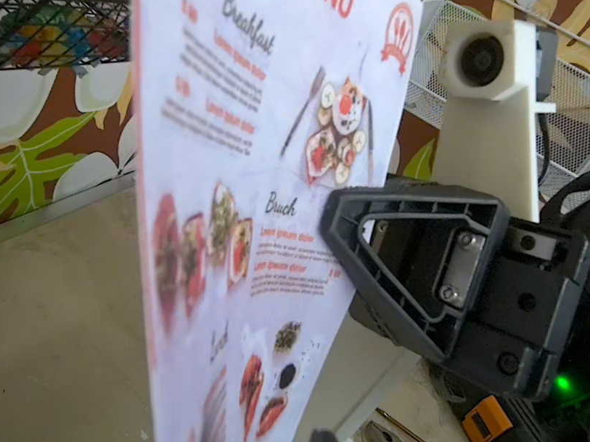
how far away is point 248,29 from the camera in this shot 0.089 m
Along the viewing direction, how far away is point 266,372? 0.155 m
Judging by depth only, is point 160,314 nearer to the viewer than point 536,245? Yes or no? yes
